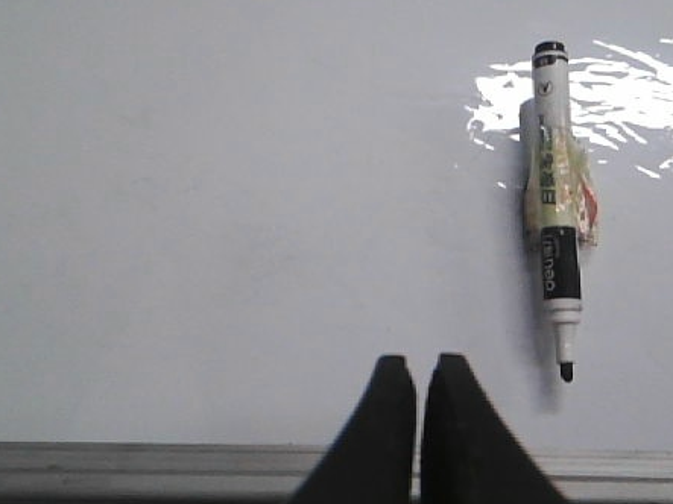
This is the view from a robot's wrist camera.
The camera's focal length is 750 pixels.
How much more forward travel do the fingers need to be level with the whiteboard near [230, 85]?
Approx. 0.232m
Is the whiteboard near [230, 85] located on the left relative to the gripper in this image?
Yep
